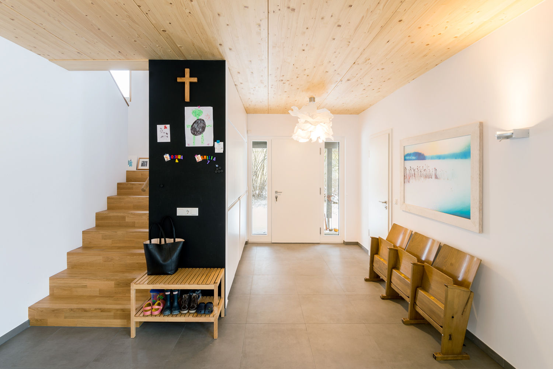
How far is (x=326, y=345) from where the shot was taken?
89.1 inches

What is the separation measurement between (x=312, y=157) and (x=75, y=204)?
3.80m

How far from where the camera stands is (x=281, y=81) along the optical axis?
131 inches

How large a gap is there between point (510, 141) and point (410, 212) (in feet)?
4.85

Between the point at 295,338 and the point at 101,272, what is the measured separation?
6.67 feet

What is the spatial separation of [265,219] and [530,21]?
4.45 metres

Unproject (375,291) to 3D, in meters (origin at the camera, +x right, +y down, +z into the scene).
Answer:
(1.19, 1.28, 3.29)

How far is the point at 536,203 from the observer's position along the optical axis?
178 centimetres

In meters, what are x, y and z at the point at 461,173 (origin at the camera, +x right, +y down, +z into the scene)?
(1.63, -0.10, 2.42)

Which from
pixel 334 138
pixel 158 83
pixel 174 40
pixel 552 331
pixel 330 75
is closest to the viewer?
pixel 552 331

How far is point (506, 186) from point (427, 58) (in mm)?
1362

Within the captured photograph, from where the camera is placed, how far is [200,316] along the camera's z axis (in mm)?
2352

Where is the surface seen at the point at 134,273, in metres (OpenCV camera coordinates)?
(-1.44, 0.90, 2.78)

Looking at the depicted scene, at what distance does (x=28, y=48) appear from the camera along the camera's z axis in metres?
2.40

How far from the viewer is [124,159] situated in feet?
14.2

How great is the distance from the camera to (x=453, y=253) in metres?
2.45

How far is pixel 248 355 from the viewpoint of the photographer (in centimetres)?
212

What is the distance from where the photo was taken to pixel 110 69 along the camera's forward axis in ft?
9.18

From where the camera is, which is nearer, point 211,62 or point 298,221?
point 211,62

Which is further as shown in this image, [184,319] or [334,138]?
[334,138]

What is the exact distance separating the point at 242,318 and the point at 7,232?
7.05 ft

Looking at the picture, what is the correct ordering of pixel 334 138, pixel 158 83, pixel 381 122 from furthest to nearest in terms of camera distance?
pixel 334 138
pixel 381 122
pixel 158 83

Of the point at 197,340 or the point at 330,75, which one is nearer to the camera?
the point at 197,340
